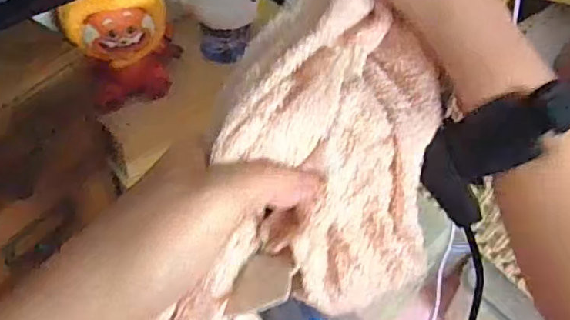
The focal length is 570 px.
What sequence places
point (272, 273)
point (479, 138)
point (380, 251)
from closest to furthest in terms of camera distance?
point (272, 273)
point (380, 251)
point (479, 138)

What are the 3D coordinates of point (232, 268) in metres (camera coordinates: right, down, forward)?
(-0.022, 0.043, 0.234)

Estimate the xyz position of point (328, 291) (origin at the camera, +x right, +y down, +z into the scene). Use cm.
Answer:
(2.1, 6.3, 28.0)

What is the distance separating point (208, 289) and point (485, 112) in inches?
6.76

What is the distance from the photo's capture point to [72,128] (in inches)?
14.72

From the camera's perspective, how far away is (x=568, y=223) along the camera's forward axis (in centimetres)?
28.4

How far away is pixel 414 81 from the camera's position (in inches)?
12.77

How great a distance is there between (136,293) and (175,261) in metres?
0.017

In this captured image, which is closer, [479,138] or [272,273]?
[272,273]

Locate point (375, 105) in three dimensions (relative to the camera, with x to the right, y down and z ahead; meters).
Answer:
(0.044, -0.027, 0.278)

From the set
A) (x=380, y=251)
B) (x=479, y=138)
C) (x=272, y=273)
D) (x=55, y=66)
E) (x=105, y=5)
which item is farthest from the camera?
(x=105, y=5)

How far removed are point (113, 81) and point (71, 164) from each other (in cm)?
7.4

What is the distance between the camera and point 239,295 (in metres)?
0.238

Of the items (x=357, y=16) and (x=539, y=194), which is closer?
(x=539, y=194)

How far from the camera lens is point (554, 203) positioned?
0.287 meters

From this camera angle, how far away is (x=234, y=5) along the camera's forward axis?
43.2 cm

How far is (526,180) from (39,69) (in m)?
0.282

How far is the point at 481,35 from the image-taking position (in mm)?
296

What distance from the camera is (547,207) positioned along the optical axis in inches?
11.43

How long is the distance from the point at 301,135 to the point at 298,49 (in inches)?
1.82

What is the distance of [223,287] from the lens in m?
0.234

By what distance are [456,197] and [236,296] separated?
153 millimetres
